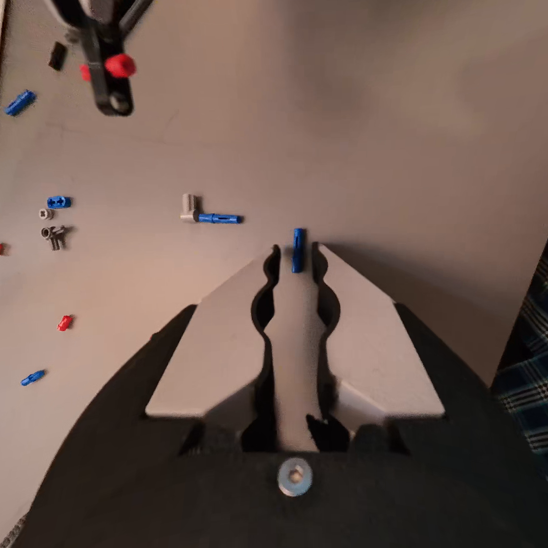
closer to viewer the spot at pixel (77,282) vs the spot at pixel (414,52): The spot at pixel (414,52)
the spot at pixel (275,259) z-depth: 12.3 cm
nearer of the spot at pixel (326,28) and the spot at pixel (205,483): The spot at pixel (205,483)
